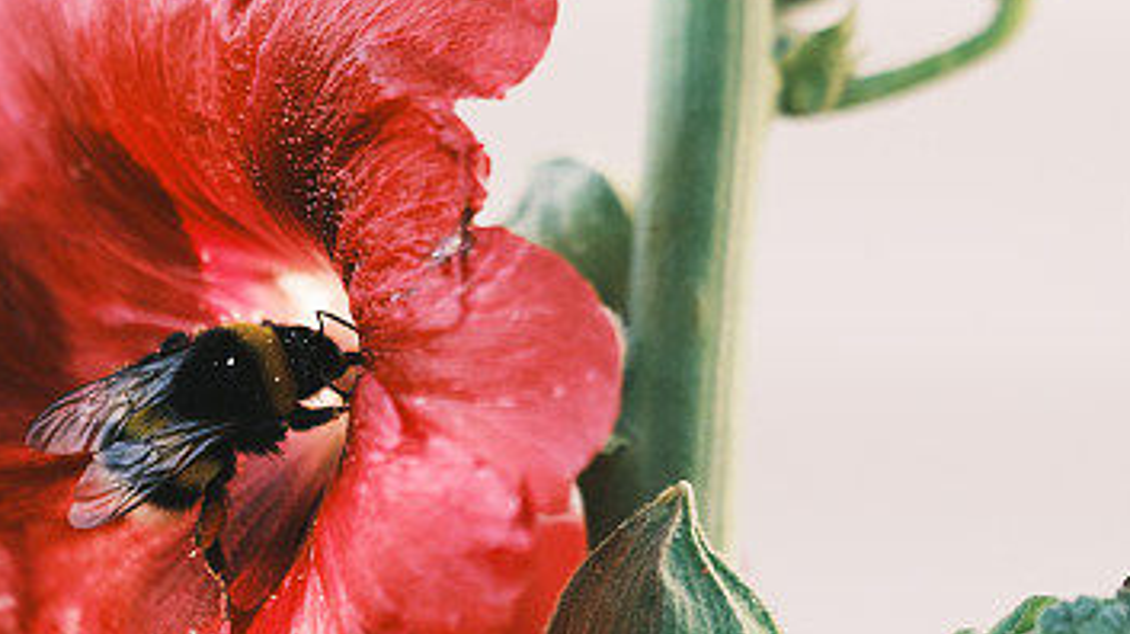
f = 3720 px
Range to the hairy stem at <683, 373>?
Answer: About 25.4 centimetres.
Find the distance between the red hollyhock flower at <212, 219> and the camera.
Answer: 25.0 centimetres from the camera.
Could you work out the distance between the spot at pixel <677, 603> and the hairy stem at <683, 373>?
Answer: My estimate is 2.6 centimetres.
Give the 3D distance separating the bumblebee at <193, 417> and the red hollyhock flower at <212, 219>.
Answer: 1.3 centimetres
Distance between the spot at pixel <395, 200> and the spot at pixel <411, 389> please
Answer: approx 1.2 centimetres
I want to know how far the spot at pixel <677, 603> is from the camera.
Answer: About 23.2 centimetres.
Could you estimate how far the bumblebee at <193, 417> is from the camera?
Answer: The bumblebee at <193, 417> sits about 25.0 centimetres away.
